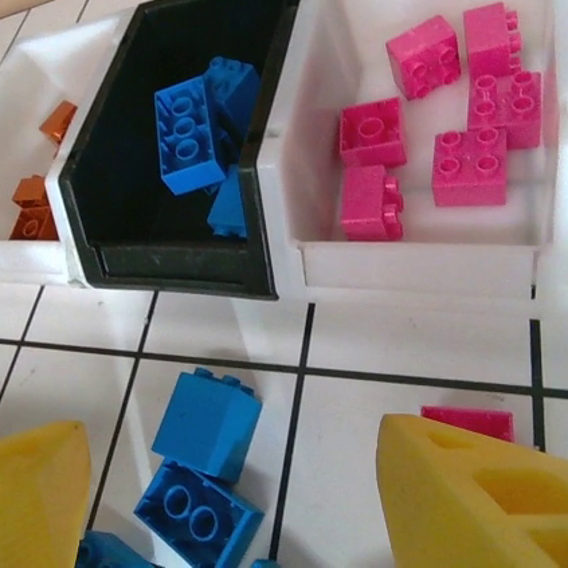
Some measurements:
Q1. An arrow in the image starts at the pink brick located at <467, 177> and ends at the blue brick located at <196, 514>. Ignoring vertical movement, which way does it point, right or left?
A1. left

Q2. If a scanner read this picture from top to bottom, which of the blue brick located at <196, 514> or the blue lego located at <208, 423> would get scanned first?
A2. the blue lego

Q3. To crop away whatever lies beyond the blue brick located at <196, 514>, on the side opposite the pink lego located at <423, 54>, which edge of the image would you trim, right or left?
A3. left

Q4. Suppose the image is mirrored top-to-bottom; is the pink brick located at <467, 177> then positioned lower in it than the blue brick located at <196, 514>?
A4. yes

